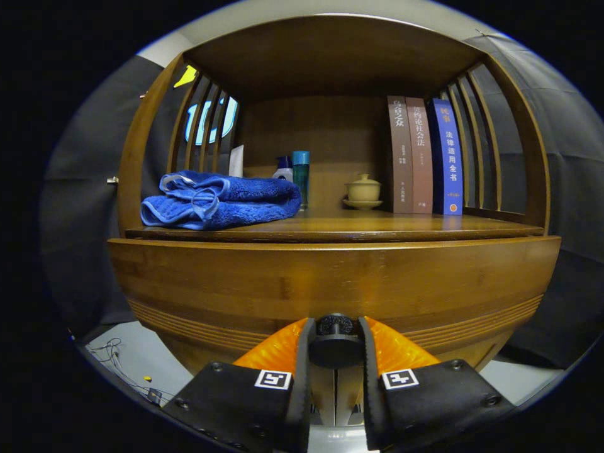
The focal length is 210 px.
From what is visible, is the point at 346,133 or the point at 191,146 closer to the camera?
the point at 191,146

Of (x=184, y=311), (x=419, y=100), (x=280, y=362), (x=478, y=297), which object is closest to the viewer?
(x=280, y=362)

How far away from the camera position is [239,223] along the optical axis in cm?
20.3

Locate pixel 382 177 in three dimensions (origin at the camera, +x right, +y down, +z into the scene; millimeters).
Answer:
(188, -137, 456)

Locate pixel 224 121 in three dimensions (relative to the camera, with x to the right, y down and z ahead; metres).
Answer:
(-0.220, -0.320, 0.457)

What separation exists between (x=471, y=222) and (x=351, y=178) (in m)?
0.323

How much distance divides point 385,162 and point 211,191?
1.164 feet

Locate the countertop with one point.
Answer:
[372,225]

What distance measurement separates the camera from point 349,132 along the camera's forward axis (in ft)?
1.513

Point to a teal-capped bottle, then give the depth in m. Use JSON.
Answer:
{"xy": [300, 176], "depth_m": 0.418}

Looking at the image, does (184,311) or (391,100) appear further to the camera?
(391,100)

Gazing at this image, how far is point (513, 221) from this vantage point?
0.178 metres

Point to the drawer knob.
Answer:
(335,327)

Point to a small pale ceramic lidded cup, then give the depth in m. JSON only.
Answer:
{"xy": [363, 188], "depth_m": 0.390}

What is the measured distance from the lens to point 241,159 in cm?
43.5

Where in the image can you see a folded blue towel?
(221, 201)

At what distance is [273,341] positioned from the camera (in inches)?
4.20

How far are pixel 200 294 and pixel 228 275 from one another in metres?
0.041

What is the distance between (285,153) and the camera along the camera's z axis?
0.492 meters

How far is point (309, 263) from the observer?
0.146 metres

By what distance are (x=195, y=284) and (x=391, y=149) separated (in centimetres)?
36.8

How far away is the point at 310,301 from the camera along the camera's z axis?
146 millimetres
